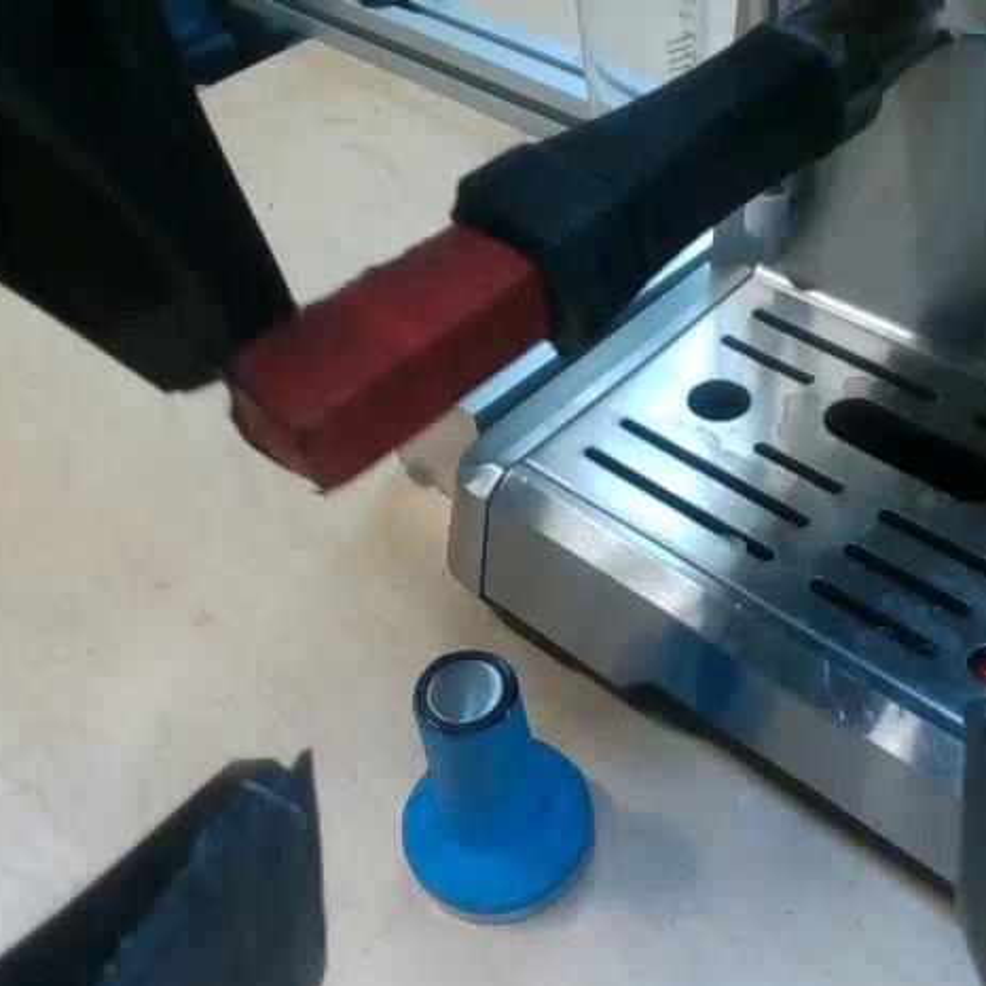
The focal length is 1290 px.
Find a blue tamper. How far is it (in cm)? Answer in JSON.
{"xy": [489, 805], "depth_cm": 31.6}
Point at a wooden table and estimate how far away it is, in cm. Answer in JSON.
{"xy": [87, 614], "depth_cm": 41.8}
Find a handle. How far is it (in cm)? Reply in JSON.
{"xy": [659, 149], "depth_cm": 21.6}
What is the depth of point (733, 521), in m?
0.350
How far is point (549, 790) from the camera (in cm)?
34.0
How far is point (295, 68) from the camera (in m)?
0.661
